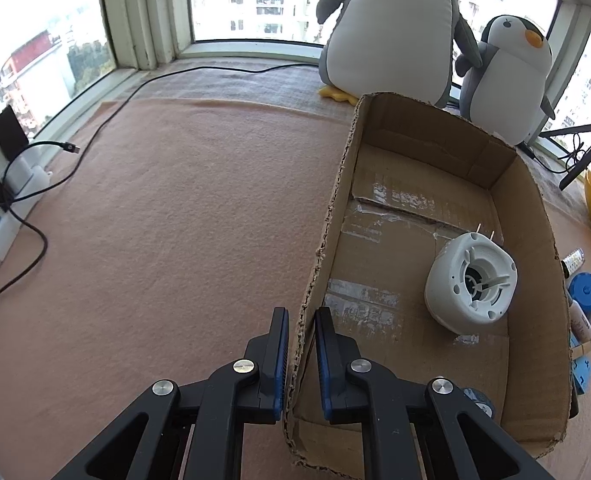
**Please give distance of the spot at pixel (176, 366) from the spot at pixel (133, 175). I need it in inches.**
My estimate is 7.2 in.

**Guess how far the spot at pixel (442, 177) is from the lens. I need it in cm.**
22.9 cm or so.

